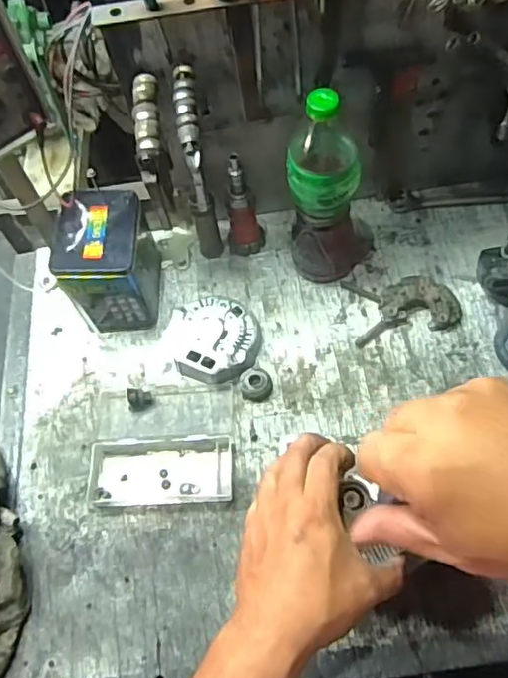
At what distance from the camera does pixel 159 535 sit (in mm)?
663

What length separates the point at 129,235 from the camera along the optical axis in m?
0.71

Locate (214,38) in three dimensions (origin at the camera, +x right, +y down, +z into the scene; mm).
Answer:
(-40, -306, 604)

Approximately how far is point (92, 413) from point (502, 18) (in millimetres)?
634

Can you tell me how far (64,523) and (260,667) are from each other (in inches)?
13.91

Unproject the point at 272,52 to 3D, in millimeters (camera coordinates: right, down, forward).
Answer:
(20, -304, 629)

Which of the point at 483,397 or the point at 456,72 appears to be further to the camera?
the point at 456,72

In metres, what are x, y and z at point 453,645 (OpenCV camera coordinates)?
(0.194, 0.298, 0.587)

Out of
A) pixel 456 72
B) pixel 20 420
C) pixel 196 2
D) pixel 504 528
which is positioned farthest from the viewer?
pixel 20 420

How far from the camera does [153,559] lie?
65.3cm

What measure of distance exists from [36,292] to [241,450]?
0.37m

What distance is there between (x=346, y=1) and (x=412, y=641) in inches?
24.95

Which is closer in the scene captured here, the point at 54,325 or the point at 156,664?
the point at 156,664

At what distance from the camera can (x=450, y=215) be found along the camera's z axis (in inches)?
32.88

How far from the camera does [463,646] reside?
0.58m

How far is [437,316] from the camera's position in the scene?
74.7 centimetres

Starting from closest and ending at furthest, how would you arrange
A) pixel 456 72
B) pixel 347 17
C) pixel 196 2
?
pixel 196 2 < pixel 347 17 < pixel 456 72

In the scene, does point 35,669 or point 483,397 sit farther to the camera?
point 35,669

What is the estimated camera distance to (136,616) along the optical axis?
0.63m

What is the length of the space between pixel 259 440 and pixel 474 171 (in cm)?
48.2

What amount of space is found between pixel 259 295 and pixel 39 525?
382 millimetres

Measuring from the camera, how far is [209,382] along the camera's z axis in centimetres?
72.6

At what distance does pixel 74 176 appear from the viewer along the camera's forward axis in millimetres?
1150
